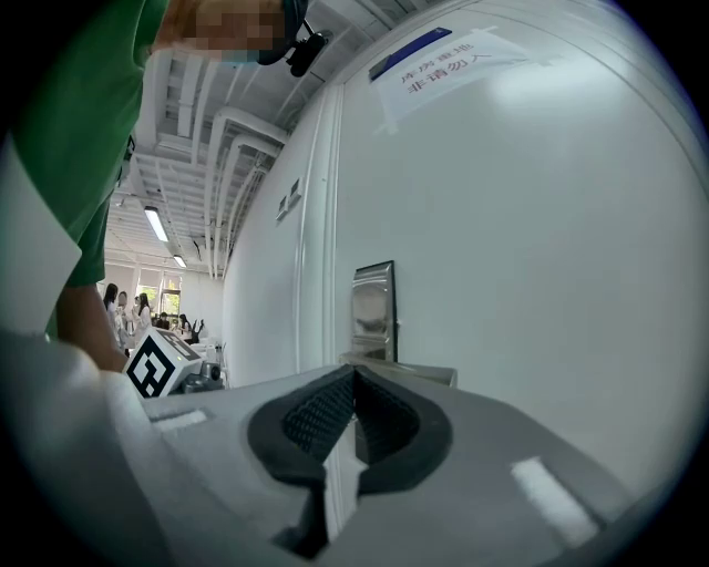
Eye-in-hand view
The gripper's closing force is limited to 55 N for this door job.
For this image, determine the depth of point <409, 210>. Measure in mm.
It's roughly 192 mm from the lens.
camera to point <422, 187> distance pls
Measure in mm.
The depth is 180 mm.
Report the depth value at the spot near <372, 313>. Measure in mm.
Its depth is about 208 mm.
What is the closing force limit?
The closing force limit is 55 N.
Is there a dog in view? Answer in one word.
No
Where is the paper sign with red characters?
The paper sign is on the white door, above the metal handle.
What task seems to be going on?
A gripper seems to be reaching for the metal handle of a white door, probably to open it.
